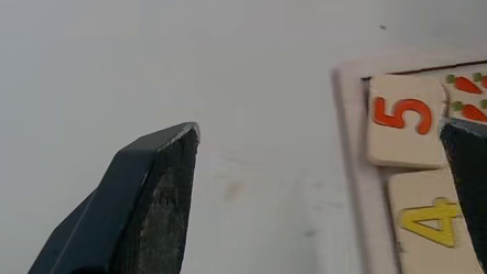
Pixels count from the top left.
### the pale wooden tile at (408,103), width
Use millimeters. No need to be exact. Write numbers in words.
Twenty-six millimetres

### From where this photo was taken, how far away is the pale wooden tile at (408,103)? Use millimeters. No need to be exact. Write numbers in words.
One hundred sixty-five millimetres

